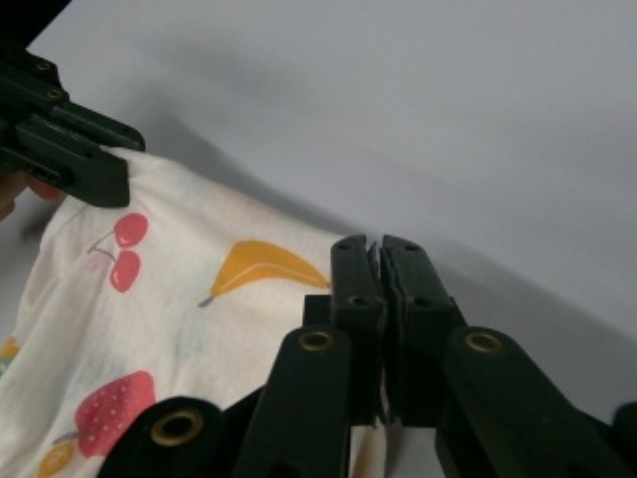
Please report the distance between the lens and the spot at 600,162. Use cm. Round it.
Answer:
12
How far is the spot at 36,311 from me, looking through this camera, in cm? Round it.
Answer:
17
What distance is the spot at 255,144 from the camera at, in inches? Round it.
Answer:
8
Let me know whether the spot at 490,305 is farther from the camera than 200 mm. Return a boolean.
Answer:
false
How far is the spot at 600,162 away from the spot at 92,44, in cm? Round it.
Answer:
41
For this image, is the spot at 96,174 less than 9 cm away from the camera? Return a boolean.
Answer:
false
